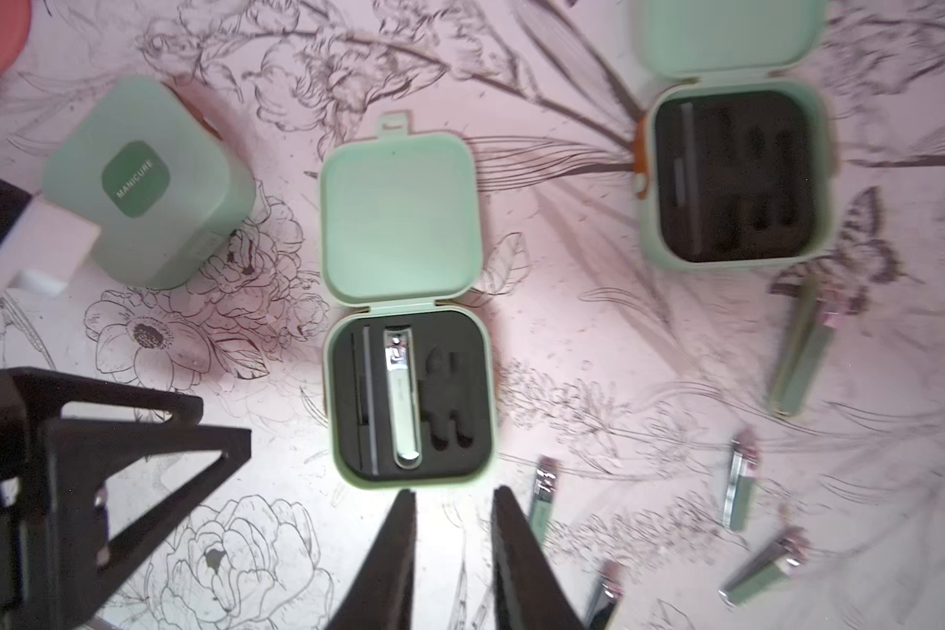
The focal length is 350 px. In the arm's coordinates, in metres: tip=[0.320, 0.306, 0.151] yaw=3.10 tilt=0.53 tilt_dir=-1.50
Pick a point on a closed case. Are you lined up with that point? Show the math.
Closed case: at (144, 183)
Going straight down, the gripper lands at: (469, 406)
Gap right in the image: about -0.214 m
Gap up in the image: about 0.132 m
Image right, in the arm's axes = (cos(yaw), sin(yaw)) = (cos(3.10), sin(3.10)) = (-0.999, 0.042)
Image up, in the arm's axes = (-sin(yaw), cos(yaw)) = (-0.042, -0.999)
Move = gap right * image right + gap up * image up = -0.214 * (-0.999, 0.042) + 0.132 * (-0.042, -0.999) = (0.208, -0.141) m
New position = tip + move = (0.320, 0.306) + (0.208, -0.141) = (0.528, 0.165) m
Length of the move = sqrt(0.208^2 + (-0.141)^2) = 0.251 m
Lined up (within 0.02 m)? 0.251 >= 0.02, so no
